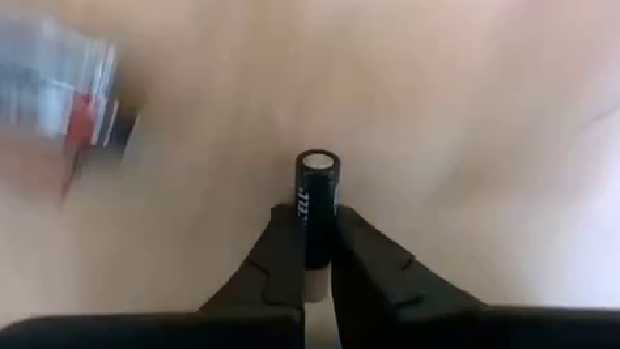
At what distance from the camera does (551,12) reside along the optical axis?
0.329 feet

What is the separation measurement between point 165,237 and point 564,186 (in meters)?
0.115

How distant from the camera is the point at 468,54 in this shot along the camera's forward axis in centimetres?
10.2

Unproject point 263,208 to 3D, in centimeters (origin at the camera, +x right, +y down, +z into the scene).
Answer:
(-1.3, 0.9, 11.3)

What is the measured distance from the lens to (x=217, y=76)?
0.092 m

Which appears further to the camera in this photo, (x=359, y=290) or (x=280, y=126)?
(x=280, y=126)

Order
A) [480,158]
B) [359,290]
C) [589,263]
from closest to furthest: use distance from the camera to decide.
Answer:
1. [359,290]
2. [480,158]
3. [589,263]

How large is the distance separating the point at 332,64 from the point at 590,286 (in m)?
0.126

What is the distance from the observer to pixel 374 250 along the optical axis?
8.2 centimetres

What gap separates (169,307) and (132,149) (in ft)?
0.175

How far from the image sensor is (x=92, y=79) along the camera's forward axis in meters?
0.082

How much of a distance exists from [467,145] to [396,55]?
3.4cm

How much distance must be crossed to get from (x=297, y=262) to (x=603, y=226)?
0.375ft

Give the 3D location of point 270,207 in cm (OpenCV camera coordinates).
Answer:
(-1.1, 0.9, 11.3)

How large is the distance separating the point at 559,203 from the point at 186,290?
4.46 inches

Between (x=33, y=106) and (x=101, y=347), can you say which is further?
(x=33, y=106)

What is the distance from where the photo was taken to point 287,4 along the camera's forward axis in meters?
0.087

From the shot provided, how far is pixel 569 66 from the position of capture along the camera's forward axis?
0.356ft

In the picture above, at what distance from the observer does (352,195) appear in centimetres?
11.6

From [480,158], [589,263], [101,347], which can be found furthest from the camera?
[589,263]

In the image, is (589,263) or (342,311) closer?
(342,311)

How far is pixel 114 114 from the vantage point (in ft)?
0.297

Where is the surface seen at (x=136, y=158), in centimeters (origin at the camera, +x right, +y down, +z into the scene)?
(-4.2, -0.4, 9.8)
